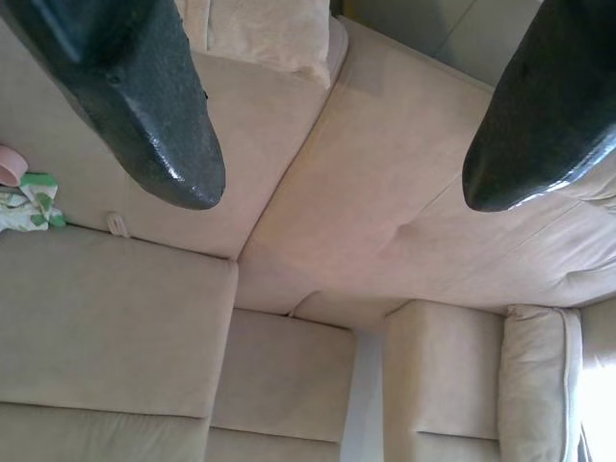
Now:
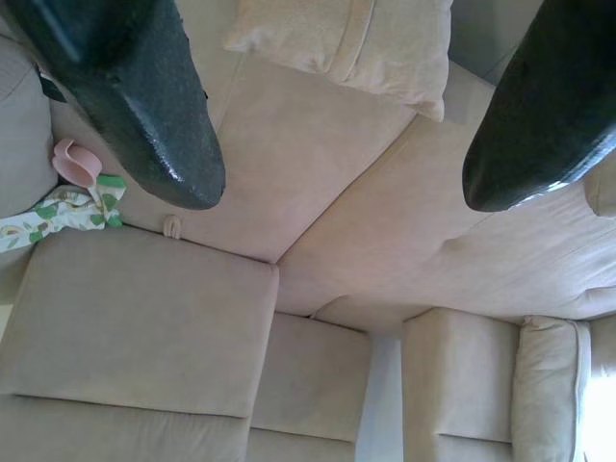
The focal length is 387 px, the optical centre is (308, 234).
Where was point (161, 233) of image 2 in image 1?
[108, 232]
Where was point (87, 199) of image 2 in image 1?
[23, 200]
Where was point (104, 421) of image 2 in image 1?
[55, 424]
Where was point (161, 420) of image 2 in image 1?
[114, 422]
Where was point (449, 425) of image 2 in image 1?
[429, 423]
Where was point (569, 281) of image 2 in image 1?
[543, 265]
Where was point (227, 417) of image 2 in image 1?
[184, 418]
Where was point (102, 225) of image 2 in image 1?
[45, 226]
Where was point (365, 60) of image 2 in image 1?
[216, 22]
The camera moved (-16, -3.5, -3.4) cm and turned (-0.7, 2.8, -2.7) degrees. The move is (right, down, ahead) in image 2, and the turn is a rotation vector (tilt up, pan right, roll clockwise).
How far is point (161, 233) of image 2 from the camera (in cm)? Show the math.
In image 1: (108, 232)
Lens distortion: small
Without the rotation = (108, 232) rotated by (0.7, -2.8, 2.7) degrees = (84, 217)
Shift in x = 84 − 161 = -77 px
Pixels from centre = 84 − 308 = -224 px
Depth = (focal length × move right − pixels from centre × move ahead) / shift = (387 × (-16) − (-224) × (-3.4)) / (-77) = (-6192 − 761.6) / (-77) = -6953.6 / (-77) = 90.3 cm
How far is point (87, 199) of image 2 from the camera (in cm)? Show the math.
In image 1: (23, 200)
Lens distortion: small
Without the rotation = (23, 200) rotated by (0.7, -2.8, 2.7) degrees = (-6, 179)
Shift in x = -6 − 87 = -93 px
Pixels from centre = -6 − 308 = -314 px
Depth = (focal length × move right − pixels from centre × move ahead) / shift = (387 × (-16) − (-314) × (-3.4)) / (-93) = (-6192 − 1067.6) / (-93) = -7259.6 / (-93) = 78.1 cm
